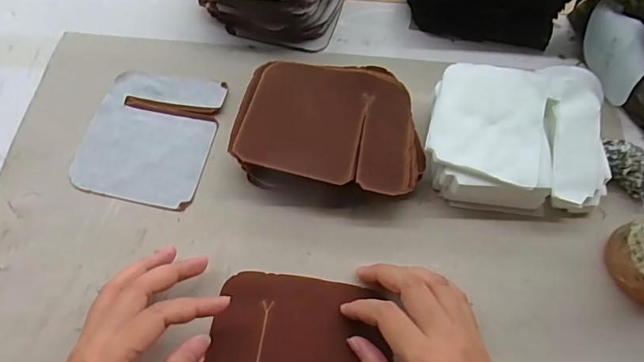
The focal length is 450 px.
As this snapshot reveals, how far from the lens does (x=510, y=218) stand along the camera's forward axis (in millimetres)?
385

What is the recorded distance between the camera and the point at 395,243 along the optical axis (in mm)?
372

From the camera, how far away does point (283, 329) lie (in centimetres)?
33.4

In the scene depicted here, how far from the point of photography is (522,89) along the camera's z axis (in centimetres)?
39.0

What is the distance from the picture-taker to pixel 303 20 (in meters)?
0.428

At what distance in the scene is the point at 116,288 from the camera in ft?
1.012

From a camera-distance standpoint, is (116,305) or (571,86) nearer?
(116,305)

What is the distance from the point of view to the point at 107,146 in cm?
39.0

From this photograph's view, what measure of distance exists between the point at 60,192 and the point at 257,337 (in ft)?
0.662

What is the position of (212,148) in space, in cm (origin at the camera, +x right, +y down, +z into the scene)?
(-9.6, -2.9, 39.7)

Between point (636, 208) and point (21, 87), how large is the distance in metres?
0.558

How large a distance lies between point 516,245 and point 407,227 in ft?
0.290

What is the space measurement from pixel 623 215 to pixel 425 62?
220 millimetres

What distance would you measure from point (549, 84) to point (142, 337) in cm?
36.8

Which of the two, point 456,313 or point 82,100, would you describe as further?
point 82,100

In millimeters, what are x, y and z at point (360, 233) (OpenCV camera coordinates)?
(32, 43, 375)

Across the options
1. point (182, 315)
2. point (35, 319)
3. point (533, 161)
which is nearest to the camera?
point (182, 315)

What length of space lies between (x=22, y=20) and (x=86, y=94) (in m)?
0.123

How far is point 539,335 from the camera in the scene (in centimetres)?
34.6

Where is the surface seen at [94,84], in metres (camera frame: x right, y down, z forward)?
(-0.211, -0.090, 0.414)

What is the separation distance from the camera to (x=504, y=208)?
385 millimetres

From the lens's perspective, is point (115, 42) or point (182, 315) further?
point (115, 42)

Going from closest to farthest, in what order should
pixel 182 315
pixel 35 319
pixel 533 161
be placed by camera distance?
pixel 182 315
pixel 35 319
pixel 533 161
